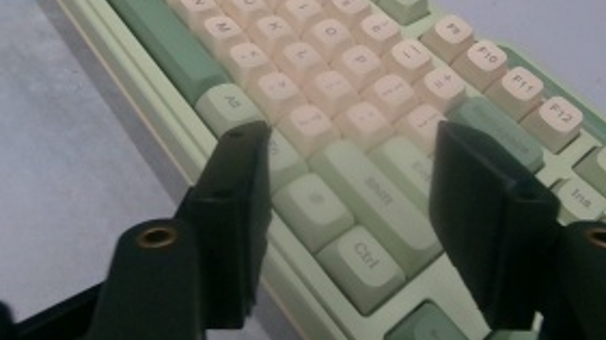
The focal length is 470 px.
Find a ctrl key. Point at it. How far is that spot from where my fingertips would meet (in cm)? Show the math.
Where the fingertips would meet: at (350, 182), depth ≈ 11.2 cm
Ctrl key: at (363, 270), depth ≈ 13.5 cm
Ahead = object depth - fingertip depth = 13.5 - 11.2 = 2.3 cm
Right of the fingertips ≈ 0.6 cm
Down from the fingertips ≈ 2.7 cm
Total distance = sqrt(ahead^2 + right^2 + down^2) = sqrt(2.3^2 + 0.6^2 + 2.7^2) = 3.6 cm
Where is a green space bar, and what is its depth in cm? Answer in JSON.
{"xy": [193, 69], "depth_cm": 17.1}
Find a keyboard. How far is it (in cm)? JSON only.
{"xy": [249, 20], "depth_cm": 19.6}
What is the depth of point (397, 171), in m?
0.16
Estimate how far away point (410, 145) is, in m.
0.17
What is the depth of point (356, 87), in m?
0.18
